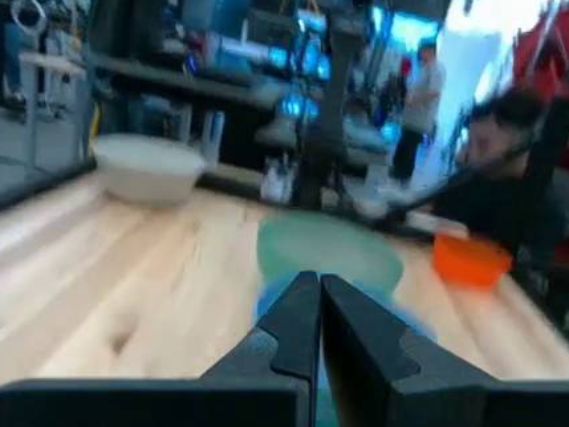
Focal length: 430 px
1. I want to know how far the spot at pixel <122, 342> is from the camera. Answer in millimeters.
Around 362 millimeters.
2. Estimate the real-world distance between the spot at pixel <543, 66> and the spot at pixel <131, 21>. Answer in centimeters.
My estimate is 225.1 centimeters.
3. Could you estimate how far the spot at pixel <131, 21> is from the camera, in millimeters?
Somewhere near 1103 millimeters.
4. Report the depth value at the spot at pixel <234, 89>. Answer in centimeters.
The spot at pixel <234, 89> sits about 105.9 centimeters away.
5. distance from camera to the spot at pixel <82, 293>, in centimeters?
Depth: 41.1 centimeters.
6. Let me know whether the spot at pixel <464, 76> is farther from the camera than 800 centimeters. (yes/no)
no
